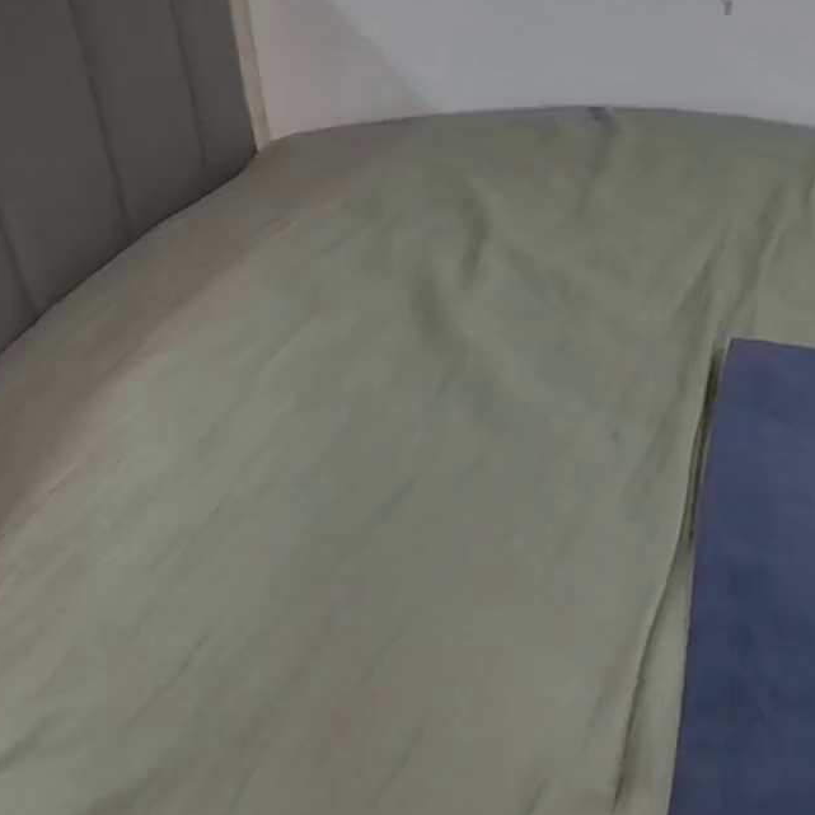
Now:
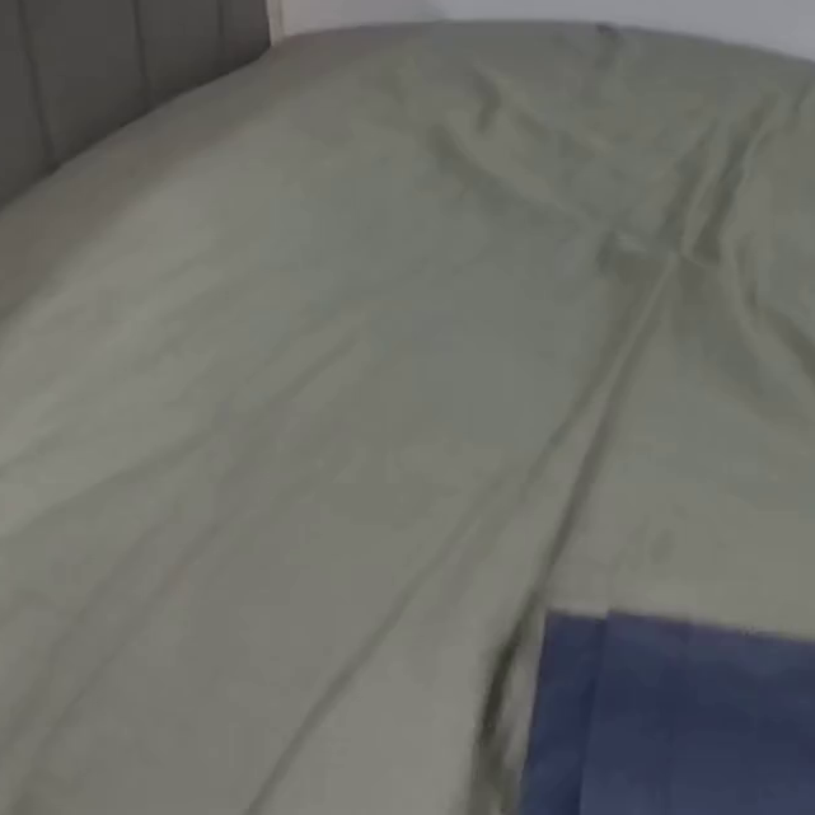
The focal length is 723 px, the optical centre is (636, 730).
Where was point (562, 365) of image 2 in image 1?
[572, 647]
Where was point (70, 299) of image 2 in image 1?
[42, 530]
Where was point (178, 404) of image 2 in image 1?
[159, 710]
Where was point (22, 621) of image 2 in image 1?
out of view
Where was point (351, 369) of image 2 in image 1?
[338, 665]
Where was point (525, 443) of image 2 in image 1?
[538, 772]
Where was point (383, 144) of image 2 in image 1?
[362, 303]
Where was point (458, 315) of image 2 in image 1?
[451, 576]
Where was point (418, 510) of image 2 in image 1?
out of view
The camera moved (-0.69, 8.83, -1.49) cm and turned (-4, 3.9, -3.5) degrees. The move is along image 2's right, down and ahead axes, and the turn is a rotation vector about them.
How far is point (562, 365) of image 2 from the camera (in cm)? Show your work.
Match in image 1: (572, 647)
Lens distortion: too large to triangulate
Depth ≈ 24.1 cm
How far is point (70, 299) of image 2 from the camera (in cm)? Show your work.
Match in image 1: (42, 530)
Lens distortion: too large to triangulate
Depth ≈ 24.9 cm
